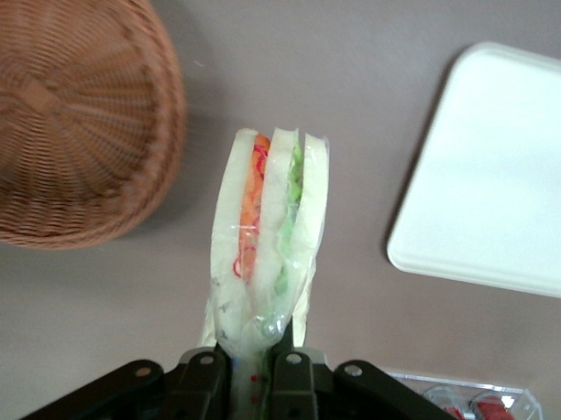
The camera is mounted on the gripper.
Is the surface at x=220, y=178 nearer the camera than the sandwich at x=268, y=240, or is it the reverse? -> sandwich at x=268, y=240
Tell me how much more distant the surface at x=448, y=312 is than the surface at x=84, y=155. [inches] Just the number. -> 4.7
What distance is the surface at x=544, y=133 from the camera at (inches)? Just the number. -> 15.4
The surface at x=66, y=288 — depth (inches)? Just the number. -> 17.8
